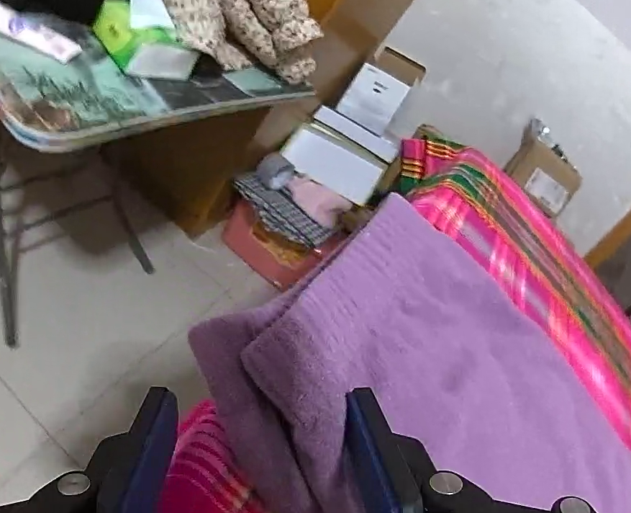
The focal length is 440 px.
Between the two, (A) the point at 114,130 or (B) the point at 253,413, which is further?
(A) the point at 114,130

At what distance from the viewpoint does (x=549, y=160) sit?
3.790ft

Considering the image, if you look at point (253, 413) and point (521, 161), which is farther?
point (521, 161)

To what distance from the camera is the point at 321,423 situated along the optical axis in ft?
0.362

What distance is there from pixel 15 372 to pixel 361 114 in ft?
3.717

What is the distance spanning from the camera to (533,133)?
47.42 inches

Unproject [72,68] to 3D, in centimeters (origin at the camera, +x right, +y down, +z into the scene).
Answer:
(-27.0, -22.0, 42.0)

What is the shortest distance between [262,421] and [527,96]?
1399 millimetres

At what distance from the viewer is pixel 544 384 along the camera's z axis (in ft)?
0.652

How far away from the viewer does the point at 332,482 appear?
10.4 cm

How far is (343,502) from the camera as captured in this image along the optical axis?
0.103 meters

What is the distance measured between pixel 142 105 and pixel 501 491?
476mm

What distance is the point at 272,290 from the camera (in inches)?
48.99

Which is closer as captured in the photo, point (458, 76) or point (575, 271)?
point (575, 271)

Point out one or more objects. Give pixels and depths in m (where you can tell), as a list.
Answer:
- purple sweater [448,364]: 0.165 m
- bed [550,238]

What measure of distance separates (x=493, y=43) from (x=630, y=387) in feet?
3.730

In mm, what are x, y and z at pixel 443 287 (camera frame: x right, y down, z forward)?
(57, 13, 193)

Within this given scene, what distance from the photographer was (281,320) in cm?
12.5
